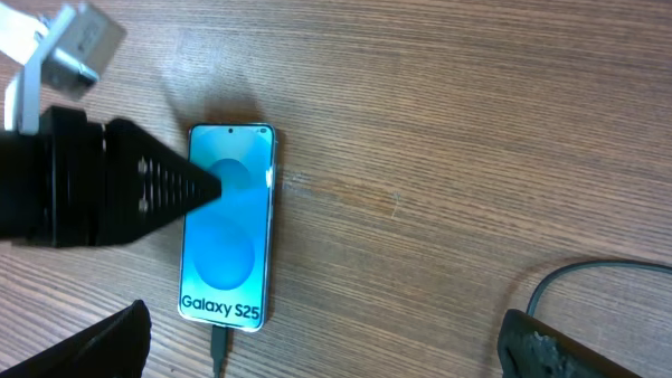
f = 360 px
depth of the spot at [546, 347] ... 0.076 m
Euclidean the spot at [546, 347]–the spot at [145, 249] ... 0.281 m
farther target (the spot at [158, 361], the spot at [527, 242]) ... the spot at [158, 361]
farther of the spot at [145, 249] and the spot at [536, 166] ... the spot at [145, 249]
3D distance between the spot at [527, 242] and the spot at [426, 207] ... 0.063 m
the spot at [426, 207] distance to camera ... 0.236 m
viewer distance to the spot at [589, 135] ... 0.218 m
